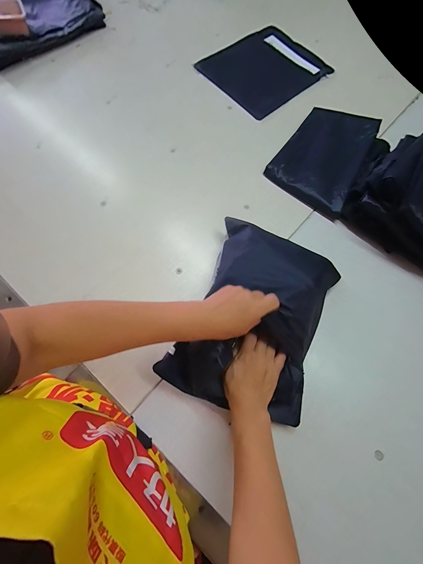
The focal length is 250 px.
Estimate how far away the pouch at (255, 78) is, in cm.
75.3
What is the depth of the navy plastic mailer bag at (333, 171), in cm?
61.2
